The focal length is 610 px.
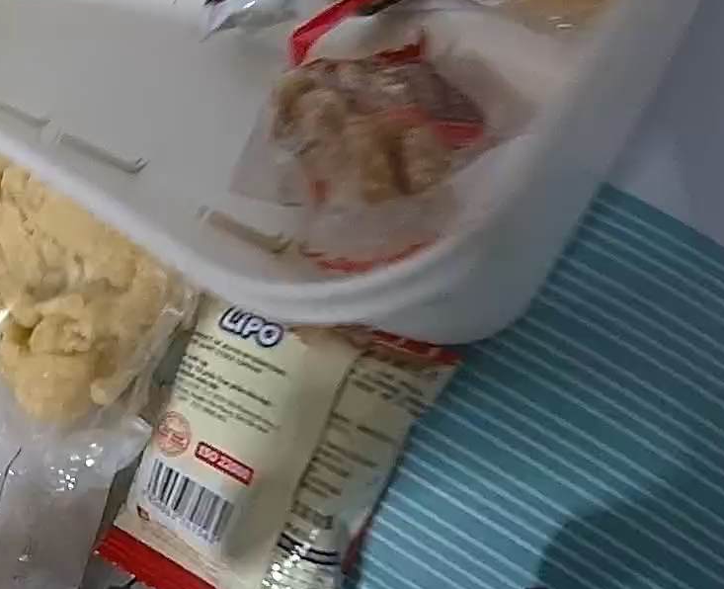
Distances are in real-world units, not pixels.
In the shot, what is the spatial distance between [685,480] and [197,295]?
12.1cm

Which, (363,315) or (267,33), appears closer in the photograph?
(363,315)

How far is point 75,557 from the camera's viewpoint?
0.14 m

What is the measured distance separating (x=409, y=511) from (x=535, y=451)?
1.29 inches

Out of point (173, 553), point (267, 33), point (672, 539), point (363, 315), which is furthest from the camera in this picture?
point (267, 33)

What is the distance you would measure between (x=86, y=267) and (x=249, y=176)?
0.05m

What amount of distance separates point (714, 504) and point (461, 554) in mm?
61

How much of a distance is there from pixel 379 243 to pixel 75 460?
0.315ft

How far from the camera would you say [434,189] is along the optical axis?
0.11m

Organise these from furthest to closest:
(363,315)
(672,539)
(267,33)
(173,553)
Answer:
(267,33) → (173,553) → (672,539) → (363,315)

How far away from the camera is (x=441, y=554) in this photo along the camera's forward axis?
12.9 centimetres

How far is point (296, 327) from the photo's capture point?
0.14 meters

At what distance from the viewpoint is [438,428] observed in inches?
5.37

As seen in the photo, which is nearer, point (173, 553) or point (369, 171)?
point (369, 171)

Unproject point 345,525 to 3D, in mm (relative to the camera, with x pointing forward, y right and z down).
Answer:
(126, -4, 51)

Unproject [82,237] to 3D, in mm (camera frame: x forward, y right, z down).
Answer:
(138, -68, -17)

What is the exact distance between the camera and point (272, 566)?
0.12 m

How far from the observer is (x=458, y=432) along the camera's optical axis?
0.442ft

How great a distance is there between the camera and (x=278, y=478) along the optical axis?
12.9 cm

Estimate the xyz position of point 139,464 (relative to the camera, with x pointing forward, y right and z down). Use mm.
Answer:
(142, -57, 42)

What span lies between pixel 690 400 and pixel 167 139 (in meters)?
0.16

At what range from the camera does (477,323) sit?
0.12 m

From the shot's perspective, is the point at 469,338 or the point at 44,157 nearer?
the point at 44,157
